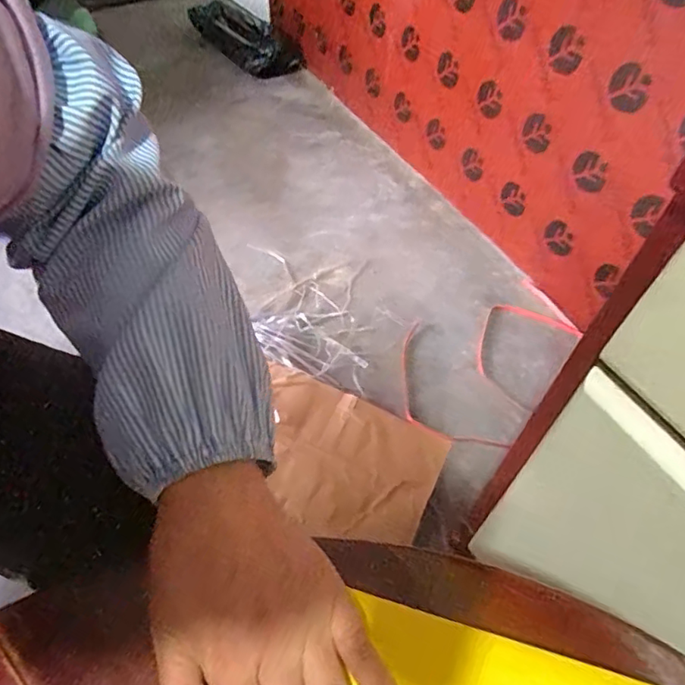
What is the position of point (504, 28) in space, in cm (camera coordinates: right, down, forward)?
(28.7, -55.7, 100.4)

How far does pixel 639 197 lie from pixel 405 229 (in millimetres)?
482

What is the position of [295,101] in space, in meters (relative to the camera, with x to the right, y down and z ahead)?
(-0.133, -0.684, 1.583)

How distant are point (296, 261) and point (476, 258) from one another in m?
0.39

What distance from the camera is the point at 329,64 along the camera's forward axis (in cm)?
157.6

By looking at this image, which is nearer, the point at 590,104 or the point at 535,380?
the point at 590,104

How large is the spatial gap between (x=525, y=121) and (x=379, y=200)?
38.2cm

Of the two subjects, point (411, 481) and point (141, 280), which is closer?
point (141, 280)

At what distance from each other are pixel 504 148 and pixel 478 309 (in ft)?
1.07

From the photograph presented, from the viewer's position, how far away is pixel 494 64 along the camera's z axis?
3.454 ft

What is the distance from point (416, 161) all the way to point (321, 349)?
64.2 centimetres

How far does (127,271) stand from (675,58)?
78.1 centimetres

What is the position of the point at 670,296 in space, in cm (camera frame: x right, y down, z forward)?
(20.0, -2.8, 34.4)

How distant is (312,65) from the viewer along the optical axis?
5.376ft

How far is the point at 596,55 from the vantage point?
2.831ft

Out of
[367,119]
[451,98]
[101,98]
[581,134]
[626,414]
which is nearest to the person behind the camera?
[101,98]

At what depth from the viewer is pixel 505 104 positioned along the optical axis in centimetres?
107.2

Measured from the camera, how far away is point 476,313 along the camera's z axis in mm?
1136

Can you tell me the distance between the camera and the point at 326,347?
102.7 cm

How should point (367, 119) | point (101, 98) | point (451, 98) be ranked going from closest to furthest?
point (101, 98), point (451, 98), point (367, 119)

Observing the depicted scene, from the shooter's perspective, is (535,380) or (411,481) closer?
(411,481)

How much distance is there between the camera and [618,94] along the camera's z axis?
856 millimetres

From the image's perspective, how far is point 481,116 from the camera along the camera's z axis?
3.750ft
